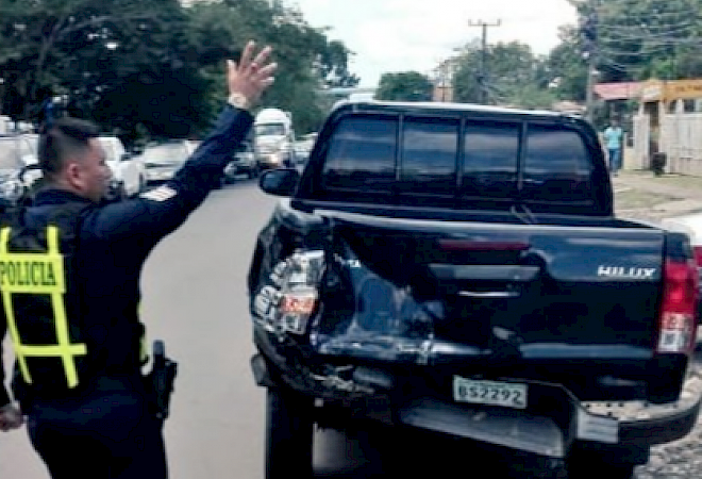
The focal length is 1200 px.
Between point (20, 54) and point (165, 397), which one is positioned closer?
point (165, 397)

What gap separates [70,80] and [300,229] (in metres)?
1.15

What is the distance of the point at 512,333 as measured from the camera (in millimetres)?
4939

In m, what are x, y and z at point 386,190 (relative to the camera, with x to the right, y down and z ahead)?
(0.20, -0.28, 6.76)

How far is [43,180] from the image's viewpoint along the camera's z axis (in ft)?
11.3

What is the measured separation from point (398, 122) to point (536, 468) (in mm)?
2088

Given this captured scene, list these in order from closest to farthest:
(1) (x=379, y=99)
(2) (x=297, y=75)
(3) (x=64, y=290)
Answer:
1. (3) (x=64, y=290)
2. (1) (x=379, y=99)
3. (2) (x=297, y=75)

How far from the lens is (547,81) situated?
62.7 m

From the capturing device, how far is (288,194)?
7218 mm

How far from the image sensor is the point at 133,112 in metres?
5.52

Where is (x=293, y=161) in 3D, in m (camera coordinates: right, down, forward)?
(-0.51, -0.69, 10.65)

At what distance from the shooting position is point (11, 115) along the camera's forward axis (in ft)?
15.4

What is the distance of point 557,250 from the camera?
4923 mm

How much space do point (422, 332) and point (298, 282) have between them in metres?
0.59

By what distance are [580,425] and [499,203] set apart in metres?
2.16

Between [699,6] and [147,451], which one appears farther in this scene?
[699,6]

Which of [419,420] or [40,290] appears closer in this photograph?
[40,290]

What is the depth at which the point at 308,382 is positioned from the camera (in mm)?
5096

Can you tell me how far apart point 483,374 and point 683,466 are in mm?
2232

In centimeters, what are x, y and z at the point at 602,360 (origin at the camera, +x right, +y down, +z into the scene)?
(105, 51, 500)

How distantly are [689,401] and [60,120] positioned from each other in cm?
310

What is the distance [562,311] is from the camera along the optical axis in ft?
16.2

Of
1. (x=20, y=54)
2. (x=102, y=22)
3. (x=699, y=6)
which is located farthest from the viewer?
(x=699, y=6)
